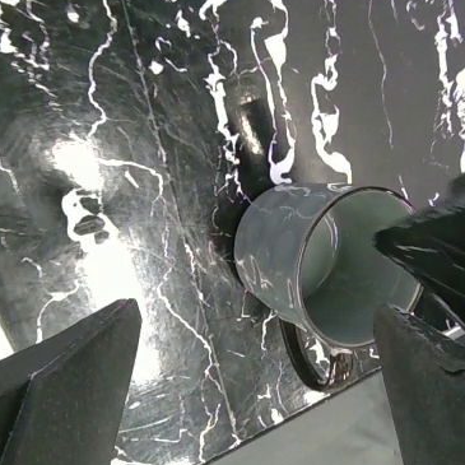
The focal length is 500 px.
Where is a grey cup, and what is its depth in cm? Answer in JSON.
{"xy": [347, 275], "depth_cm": 33.3}
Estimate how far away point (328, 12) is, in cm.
32.7
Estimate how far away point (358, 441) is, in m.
0.406
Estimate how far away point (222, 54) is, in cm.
29.9
